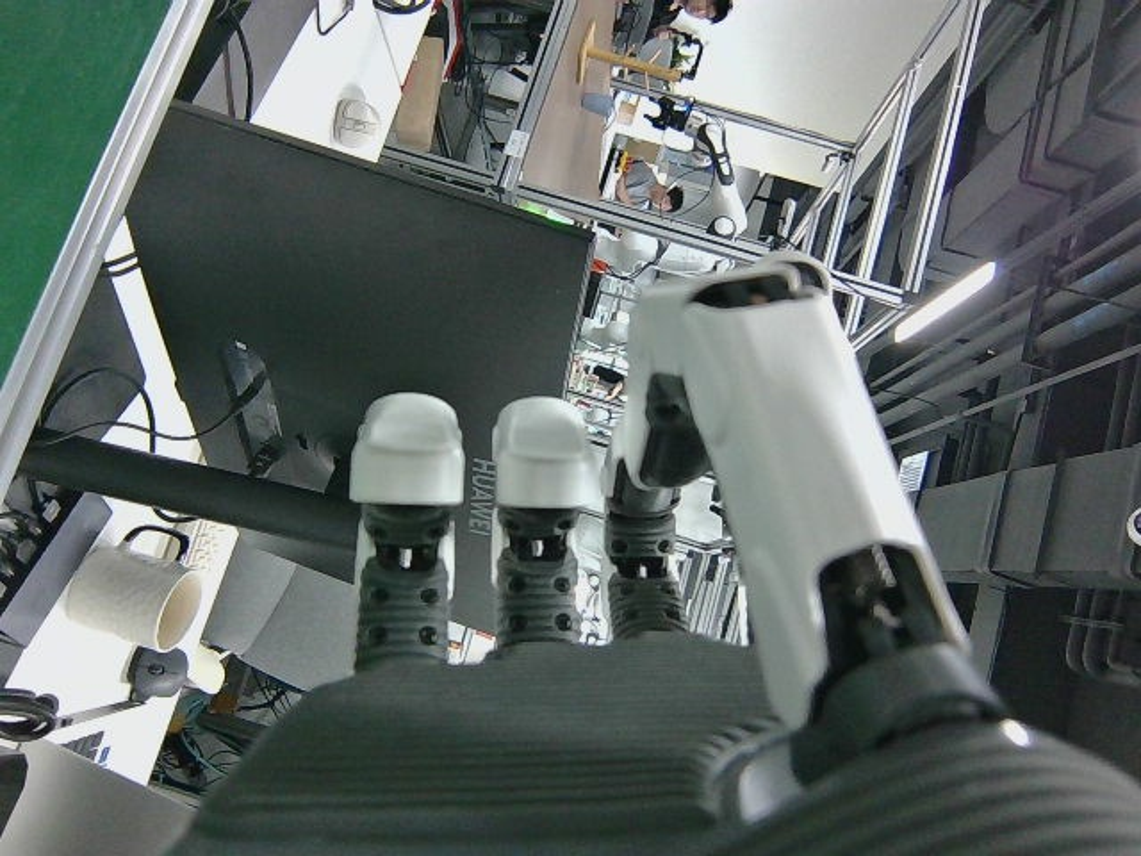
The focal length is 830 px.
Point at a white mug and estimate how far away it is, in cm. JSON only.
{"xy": [139, 598], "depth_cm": 77.4}
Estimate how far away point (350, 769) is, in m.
0.094
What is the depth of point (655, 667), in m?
0.112
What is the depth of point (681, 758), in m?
0.091
